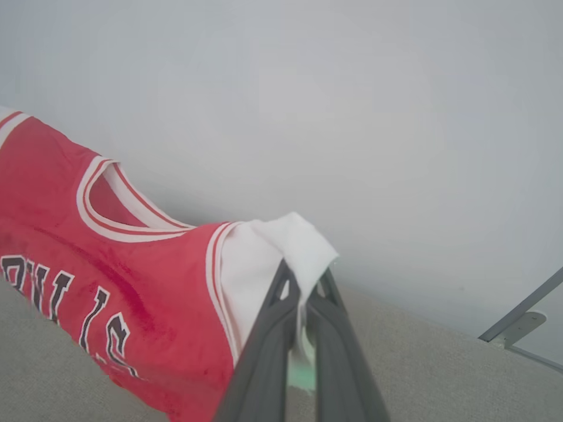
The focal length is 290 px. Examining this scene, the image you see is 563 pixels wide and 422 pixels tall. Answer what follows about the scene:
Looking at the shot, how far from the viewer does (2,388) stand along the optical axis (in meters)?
0.398

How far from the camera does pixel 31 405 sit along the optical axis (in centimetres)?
38.2

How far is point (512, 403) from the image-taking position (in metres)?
0.368

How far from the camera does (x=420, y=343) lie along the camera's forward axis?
42.4 centimetres

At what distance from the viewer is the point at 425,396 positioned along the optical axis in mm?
374

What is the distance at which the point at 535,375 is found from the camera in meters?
0.392

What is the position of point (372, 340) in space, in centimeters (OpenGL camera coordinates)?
(13.6, -19.5, -42.6)

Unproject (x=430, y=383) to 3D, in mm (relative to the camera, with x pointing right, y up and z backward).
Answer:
(207, -239, -387)

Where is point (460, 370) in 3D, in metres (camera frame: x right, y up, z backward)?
(0.256, -0.230, -0.397)

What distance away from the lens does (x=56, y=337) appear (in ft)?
1.452

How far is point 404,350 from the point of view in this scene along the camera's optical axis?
41.8cm

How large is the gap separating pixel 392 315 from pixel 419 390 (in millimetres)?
108

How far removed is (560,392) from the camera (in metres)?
0.376
